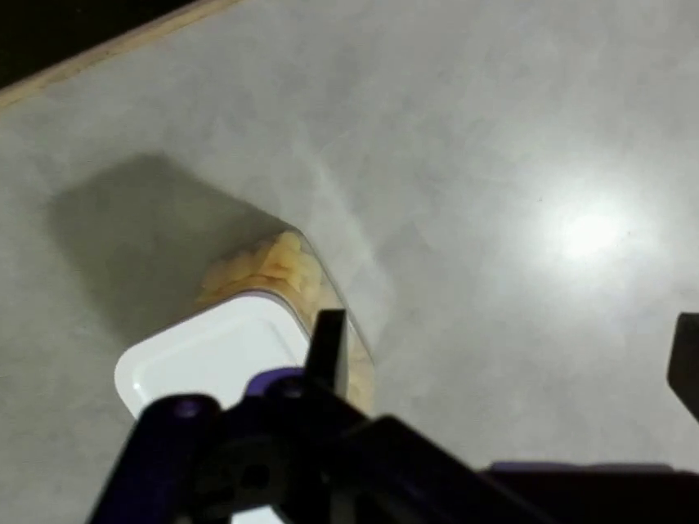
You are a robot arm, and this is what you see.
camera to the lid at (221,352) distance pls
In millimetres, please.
About 329 mm
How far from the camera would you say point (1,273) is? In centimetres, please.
About 49.3 cm
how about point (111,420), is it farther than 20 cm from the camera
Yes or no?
Yes
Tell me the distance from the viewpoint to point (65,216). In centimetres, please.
About 47.6 cm
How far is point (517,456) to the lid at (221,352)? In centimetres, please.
About 33.0 cm
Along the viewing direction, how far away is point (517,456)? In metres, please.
About 0.536 m
